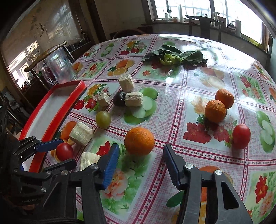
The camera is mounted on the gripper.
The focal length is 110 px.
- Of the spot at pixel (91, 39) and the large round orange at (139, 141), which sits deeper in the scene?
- Probably the spot at pixel (91, 39).
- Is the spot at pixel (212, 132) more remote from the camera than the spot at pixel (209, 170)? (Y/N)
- Y.
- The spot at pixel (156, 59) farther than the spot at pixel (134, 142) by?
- About 14.4 centimetres.
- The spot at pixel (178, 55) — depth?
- Looks like 24.6 centimetres.
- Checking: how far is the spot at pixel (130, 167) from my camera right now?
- Roughly 12.1 centimetres.
